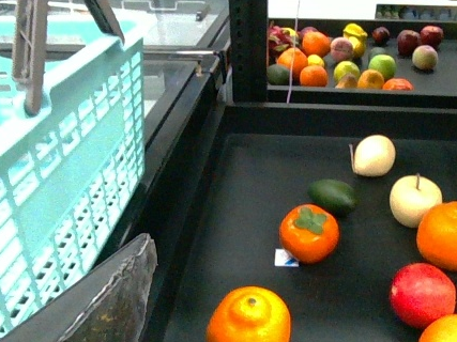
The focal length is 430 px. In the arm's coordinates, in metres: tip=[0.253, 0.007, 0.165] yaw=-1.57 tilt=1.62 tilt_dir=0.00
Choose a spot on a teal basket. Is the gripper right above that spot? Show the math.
Teal basket: pixel (40, 168)
Where the gripper would land: below the image
Error right in the image ≈ -0.161 m
Error up in the image ≈ 0.156 m
Image right, in the arm's axes = (cos(yaw), sin(yaw)) = (cos(-1.57), sin(-1.57)) = (0.001, -1.000)
Image up, in the arm's axes = (-sin(yaw), cos(yaw)) = (1.000, 0.001)
Move = error right · image right + error up · image up = -0.161 · (0.001, -1.000) + 0.156 · (1.000, 0.001) = (0.156, 0.161) m
Target = tip + move = (0.253, 0.007) + (0.156, 0.161) = (0.409, 0.168) m
Length of the move = √(0.156² + 0.161²) = 0.224 m
Lined up (within 0.02 m)? 0.224 ≥ 0.02, so no
